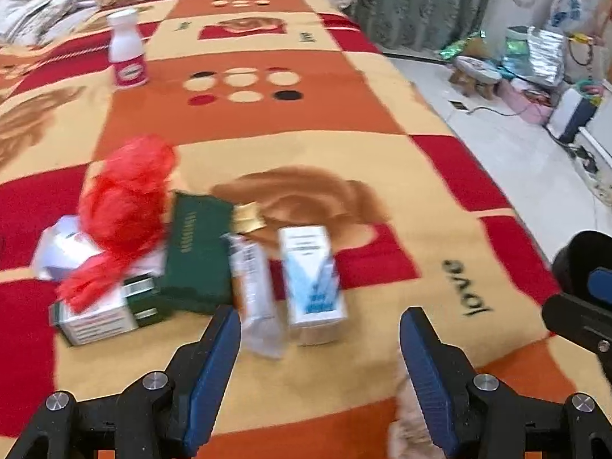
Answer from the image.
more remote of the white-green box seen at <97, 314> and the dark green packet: The dark green packet.
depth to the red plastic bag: 185 millimeters.
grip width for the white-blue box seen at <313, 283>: 32 millimeters.
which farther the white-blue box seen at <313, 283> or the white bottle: The white bottle.
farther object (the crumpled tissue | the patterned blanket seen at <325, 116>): The patterned blanket.
